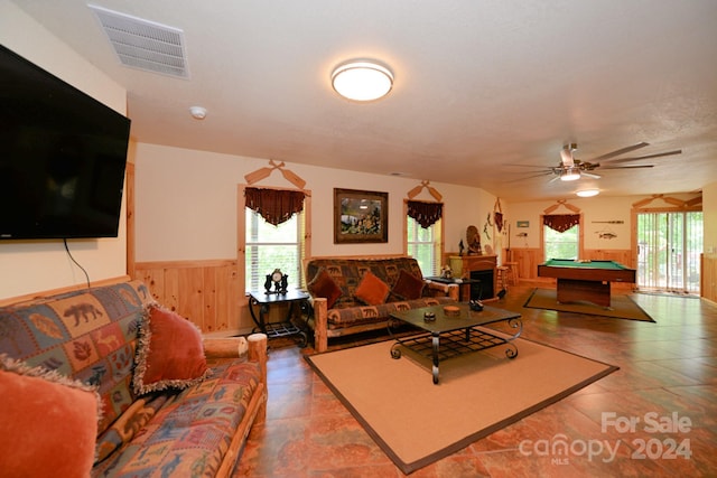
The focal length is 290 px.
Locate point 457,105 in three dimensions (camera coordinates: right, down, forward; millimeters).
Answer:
(825, -1110, 2385)

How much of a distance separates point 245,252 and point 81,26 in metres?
2.76

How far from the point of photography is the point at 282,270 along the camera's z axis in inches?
165

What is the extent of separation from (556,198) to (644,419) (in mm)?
6982

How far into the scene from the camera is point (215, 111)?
2512 millimetres

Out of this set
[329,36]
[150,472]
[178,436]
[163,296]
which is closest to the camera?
[150,472]

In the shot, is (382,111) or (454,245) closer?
(382,111)

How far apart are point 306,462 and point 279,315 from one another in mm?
2571

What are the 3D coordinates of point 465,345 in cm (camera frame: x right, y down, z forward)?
(120, 119, 322)

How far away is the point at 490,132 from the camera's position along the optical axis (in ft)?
9.78

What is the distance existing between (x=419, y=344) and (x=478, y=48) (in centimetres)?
286

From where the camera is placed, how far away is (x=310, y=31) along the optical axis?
155 cm

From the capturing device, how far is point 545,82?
2.01 m

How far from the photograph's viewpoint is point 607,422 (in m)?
2.00

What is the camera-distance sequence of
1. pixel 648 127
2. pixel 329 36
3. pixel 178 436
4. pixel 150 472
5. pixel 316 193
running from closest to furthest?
1. pixel 150 472
2. pixel 178 436
3. pixel 329 36
4. pixel 648 127
5. pixel 316 193

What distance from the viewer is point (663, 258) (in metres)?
7.01

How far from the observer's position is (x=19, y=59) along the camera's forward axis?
49.7 inches

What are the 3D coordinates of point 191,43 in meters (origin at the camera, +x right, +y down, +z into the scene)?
(-0.95, -1.12, 1.63)

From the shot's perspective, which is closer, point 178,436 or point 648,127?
point 178,436

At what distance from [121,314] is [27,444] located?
0.82 m

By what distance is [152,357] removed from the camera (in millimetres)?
1520

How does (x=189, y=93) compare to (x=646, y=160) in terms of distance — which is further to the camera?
(x=646, y=160)

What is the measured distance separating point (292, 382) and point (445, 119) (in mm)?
2797
